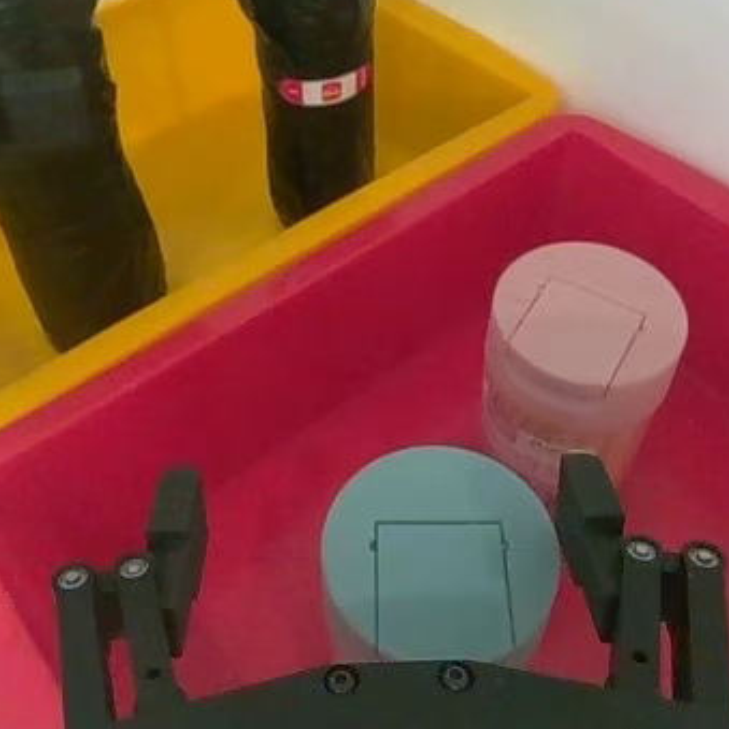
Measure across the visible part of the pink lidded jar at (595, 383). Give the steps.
Actual size ≈ 4.7 cm
Edges: (487, 329), (655, 413)
Size in pixels = sqrt((655 - 487)^2 + (413 - 329)^2) = 188 px
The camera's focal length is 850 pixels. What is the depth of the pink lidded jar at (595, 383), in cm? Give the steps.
Distance from the camera = focal length * actual size / size in pixels = 850 * 4.7 / 188 = 21.2 cm
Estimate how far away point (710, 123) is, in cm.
26.6
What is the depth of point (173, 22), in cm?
37.8
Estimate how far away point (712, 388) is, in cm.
28.8
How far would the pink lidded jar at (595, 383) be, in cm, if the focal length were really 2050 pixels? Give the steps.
Distance from the camera = focal length * actual size / size in pixels = 2050 * 4.7 / 188 = 51.2 cm
